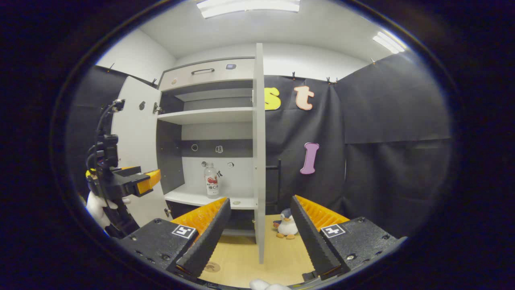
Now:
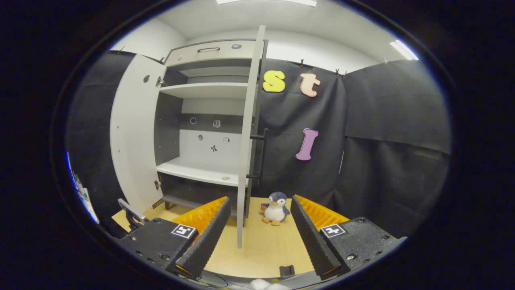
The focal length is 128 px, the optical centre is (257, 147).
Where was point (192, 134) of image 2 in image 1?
[196, 161]
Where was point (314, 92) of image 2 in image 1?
[310, 105]
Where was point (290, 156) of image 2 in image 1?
[295, 171]
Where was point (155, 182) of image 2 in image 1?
[164, 210]
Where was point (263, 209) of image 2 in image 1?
[276, 226]
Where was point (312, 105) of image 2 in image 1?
[309, 118]
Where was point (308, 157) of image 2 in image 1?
[312, 170]
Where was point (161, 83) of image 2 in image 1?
[158, 110]
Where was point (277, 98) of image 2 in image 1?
[274, 116]
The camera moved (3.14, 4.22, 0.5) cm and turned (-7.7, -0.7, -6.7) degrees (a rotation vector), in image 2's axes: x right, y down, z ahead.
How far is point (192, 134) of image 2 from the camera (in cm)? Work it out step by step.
Same point in image 1: (196, 161)
Lens distortion: too large to triangulate
Depth by eye ≈ 70.3 cm
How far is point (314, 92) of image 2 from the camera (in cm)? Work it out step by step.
Same point in image 1: (310, 105)
Lens distortion: too large to triangulate
Depth by eye ≈ 90.6 cm
